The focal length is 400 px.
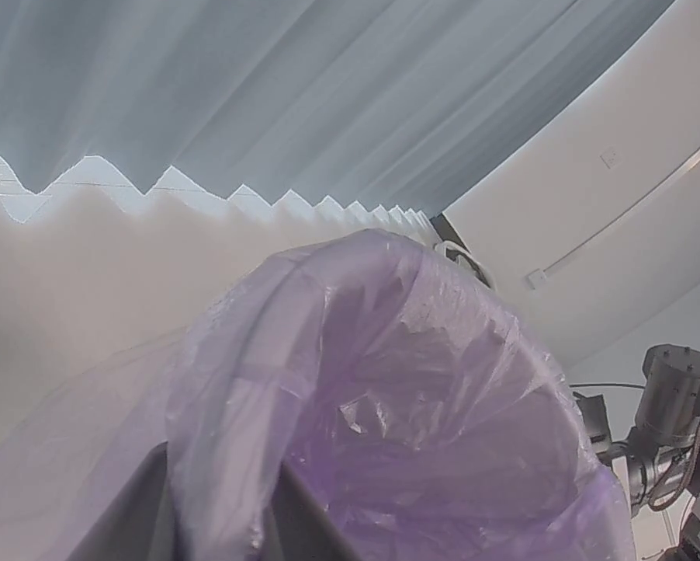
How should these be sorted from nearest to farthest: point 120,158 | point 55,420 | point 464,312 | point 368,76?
1. point 464,312
2. point 55,420
3. point 120,158
4. point 368,76

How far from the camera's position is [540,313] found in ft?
6.77

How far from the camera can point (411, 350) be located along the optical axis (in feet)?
0.64

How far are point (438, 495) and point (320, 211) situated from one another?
3.521ft

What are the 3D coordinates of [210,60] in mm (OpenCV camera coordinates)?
(-183, -317, 503)

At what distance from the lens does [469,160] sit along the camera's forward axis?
5.424 ft

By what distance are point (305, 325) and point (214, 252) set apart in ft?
2.32

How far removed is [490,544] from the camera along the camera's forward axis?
19.6 centimetres

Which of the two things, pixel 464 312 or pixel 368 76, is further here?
pixel 368 76

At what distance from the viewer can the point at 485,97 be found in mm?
1162

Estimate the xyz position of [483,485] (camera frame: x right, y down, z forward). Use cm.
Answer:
(7.6, 10.7, 21.1)

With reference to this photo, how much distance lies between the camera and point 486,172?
2024 mm

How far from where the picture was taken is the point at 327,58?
0.64 metres

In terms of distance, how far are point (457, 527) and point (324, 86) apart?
27.90 inches

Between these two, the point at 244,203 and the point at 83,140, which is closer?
the point at 83,140

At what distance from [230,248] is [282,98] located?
0.33m

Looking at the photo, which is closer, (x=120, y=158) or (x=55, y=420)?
(x=55, y=420)

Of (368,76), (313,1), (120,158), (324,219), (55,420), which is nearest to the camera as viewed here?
(55,420)

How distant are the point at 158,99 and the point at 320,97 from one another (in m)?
0.32

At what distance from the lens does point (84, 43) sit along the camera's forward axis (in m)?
0.34

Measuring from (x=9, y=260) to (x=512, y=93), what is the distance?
1.42 m

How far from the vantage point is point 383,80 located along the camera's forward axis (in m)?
0.80

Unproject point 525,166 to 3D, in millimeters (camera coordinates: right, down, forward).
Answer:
(882, -524, 1966)
